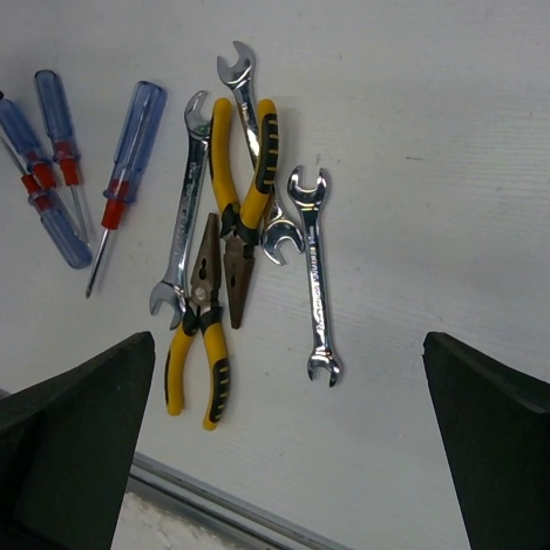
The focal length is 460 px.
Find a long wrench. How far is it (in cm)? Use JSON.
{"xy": [168, 291], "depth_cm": 36.8}
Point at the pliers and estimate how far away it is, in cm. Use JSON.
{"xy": [202, 314], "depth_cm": 34.7}
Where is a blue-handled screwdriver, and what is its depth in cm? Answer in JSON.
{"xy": [150, 97], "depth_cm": 34.6}
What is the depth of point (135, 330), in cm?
39.4
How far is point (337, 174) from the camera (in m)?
0.302
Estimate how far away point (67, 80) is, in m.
0.399
